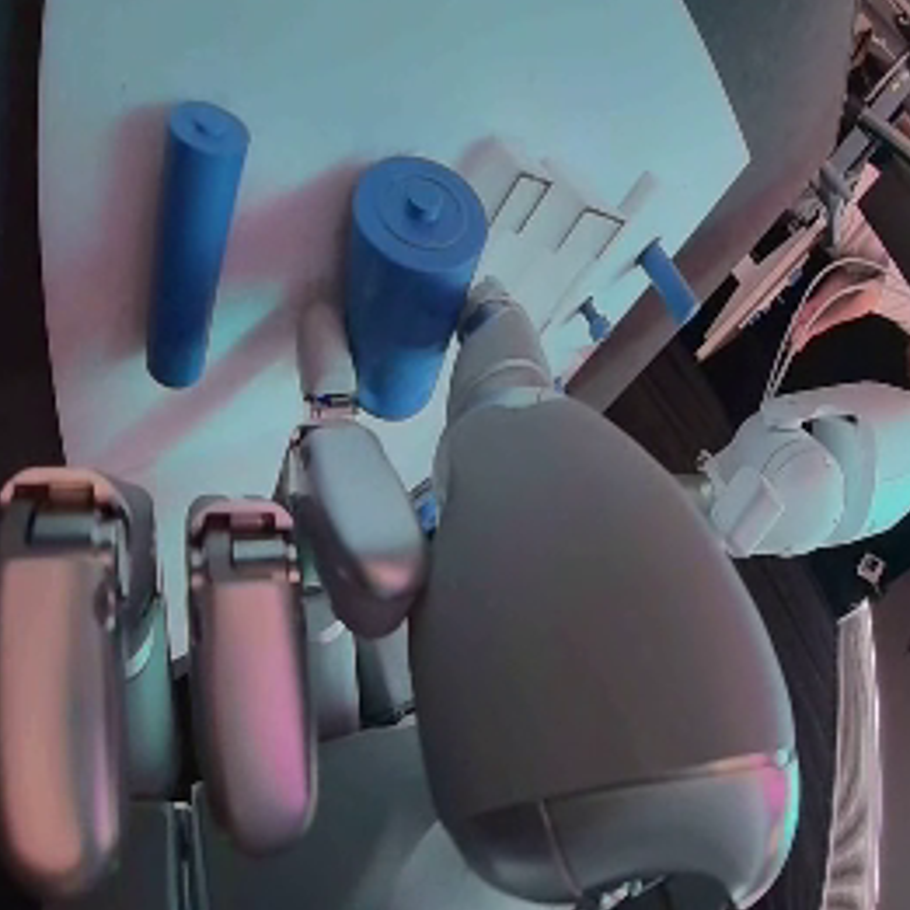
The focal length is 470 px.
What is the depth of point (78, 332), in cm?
8.6
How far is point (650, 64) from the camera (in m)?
0.14
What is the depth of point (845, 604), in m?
2.14
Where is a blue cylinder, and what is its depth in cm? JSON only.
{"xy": [207, 144], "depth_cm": 6.5}
